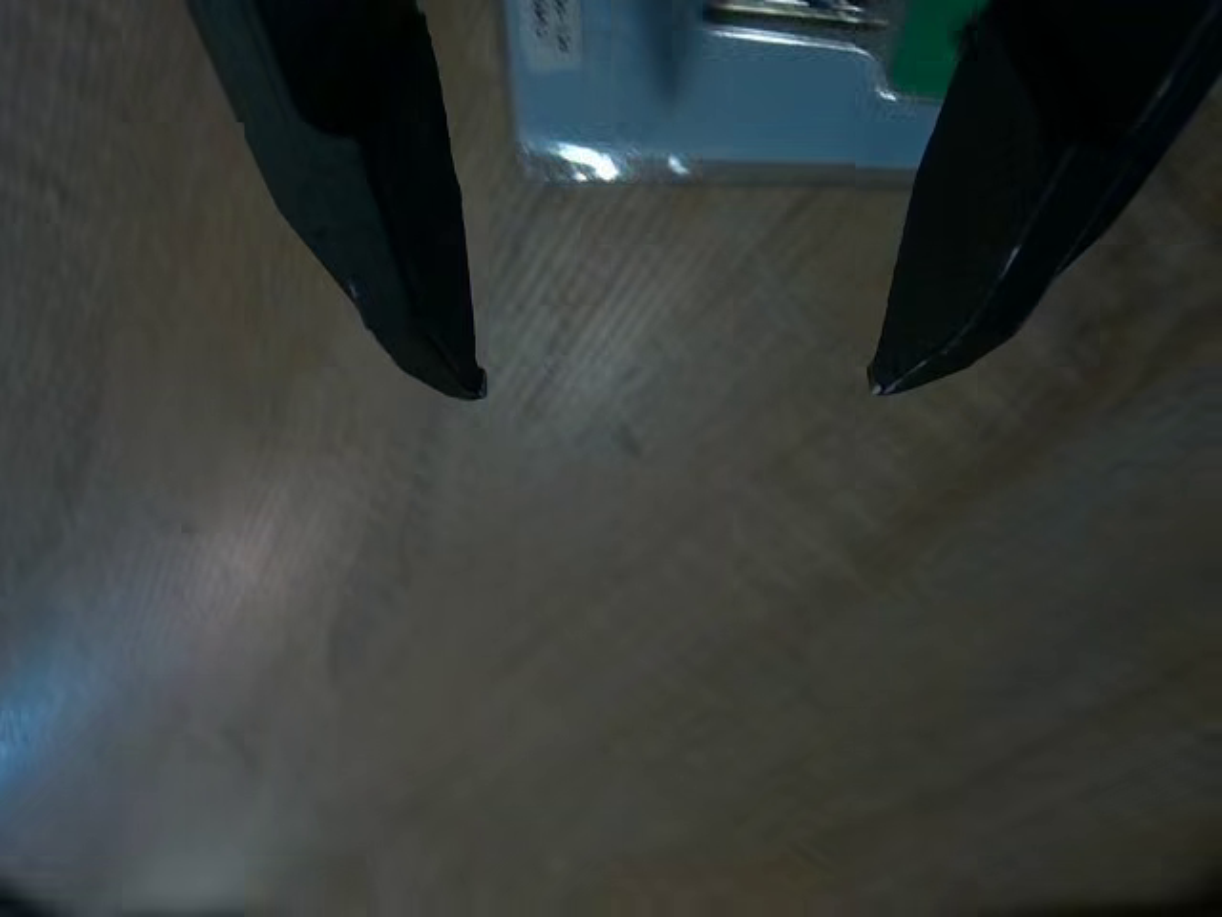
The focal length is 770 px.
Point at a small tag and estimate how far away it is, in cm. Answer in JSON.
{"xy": [545, 56], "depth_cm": 15.3}
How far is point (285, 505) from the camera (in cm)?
26.0
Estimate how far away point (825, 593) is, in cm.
22.1
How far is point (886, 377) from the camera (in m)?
0.107
